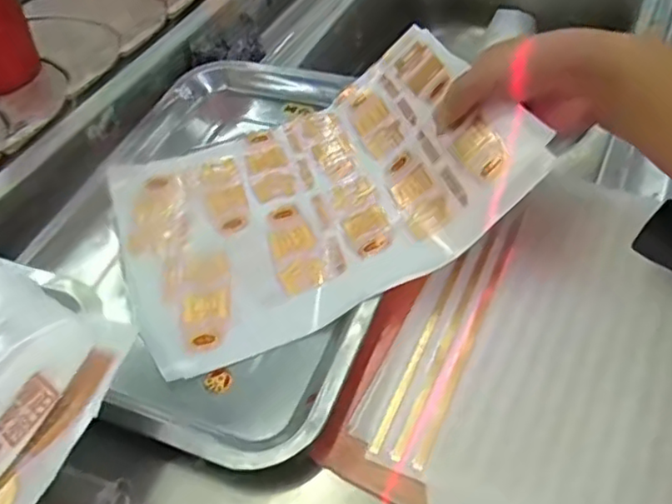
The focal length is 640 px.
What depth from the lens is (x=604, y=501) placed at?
0.319 m

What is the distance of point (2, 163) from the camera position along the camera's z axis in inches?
20.20

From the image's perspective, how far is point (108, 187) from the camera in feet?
1.680

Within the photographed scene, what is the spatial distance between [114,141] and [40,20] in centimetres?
22.2

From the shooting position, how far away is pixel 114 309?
0.434 meters

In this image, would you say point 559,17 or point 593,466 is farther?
point 559,17

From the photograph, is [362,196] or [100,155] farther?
[100,155]

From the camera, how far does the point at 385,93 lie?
525 mm

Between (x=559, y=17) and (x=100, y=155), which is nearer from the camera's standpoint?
(x=100, y=155)

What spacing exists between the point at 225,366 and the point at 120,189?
0.196 meters

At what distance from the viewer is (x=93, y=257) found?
46.6 cm

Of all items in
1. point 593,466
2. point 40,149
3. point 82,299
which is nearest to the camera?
point 593,466

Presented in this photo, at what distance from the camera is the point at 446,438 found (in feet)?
1.156

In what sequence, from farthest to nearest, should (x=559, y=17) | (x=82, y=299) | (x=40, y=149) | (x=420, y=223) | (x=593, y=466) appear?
1. (x=559, y=17)
2. (x=40, y=149)
3. (x=420, y=223)
4. (x=82, y=299)
5. (x=593, y=466)

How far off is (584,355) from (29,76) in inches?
21.17

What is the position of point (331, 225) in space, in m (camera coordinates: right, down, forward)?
(-0.004, -0.019, 0.465)

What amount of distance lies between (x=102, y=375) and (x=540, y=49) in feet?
1.042

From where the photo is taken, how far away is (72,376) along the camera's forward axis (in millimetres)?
322

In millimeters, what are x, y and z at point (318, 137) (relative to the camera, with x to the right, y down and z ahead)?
(-15, -95, 532)

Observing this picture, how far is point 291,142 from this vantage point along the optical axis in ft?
1.759

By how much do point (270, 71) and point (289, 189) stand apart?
0.147 m

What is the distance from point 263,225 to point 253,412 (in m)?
0.156

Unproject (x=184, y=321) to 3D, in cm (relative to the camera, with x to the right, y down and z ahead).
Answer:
(-10.3, 4.7, 42.7)
